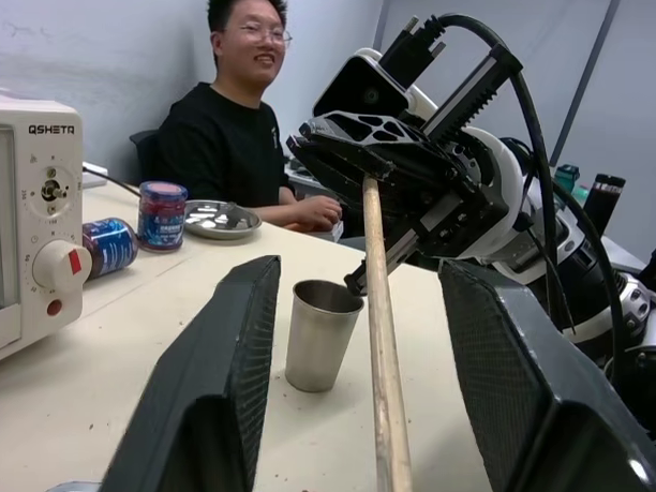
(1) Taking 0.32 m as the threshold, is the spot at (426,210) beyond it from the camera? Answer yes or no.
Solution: No.
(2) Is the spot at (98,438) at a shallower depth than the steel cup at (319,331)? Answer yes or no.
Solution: Yes.
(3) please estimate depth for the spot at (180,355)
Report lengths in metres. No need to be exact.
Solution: 0.07 m.
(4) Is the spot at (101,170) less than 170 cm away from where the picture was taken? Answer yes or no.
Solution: Yes.
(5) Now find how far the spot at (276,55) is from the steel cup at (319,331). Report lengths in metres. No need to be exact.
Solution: 0.91 m.
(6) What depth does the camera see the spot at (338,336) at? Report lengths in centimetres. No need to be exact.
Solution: 35 cm.
